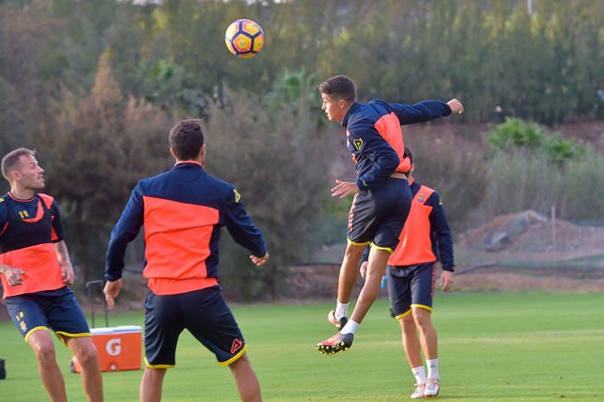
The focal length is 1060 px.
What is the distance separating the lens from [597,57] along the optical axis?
79.9 metres

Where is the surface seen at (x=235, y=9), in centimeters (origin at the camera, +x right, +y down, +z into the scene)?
(-385, -1115, 6172)

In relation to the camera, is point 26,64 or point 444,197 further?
point 444,197

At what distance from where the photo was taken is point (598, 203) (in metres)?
54.2

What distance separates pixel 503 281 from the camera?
133 feet

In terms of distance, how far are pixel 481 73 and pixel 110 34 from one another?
2823 cm

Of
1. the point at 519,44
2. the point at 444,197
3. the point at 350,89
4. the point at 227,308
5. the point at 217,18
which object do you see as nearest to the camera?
the point at 227,308

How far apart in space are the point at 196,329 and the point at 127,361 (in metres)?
7.76

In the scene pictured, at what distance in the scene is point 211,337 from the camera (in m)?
7.90

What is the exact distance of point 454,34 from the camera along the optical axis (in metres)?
79.0

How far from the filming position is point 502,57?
259 ft

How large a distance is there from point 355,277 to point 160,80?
4920cm

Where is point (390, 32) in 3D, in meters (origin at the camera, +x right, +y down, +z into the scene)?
(6.47, -12.34, 77.44)

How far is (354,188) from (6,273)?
3.27m

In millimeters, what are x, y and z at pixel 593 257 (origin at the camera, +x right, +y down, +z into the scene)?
(11919, 2313, 43312)

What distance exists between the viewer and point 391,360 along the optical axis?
15.8 meters

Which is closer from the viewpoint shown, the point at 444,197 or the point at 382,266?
the point at 382,266

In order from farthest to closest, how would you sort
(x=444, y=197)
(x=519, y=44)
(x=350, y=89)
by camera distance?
(x=519, y=44)
(x=444, y=197)
(x=350, y=89)

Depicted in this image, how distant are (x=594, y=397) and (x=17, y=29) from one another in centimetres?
2950

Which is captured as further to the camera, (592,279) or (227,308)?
(592,279)

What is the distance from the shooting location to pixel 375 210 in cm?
997

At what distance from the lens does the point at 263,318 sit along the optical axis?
2961 centimetres

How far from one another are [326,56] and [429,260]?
213 feet
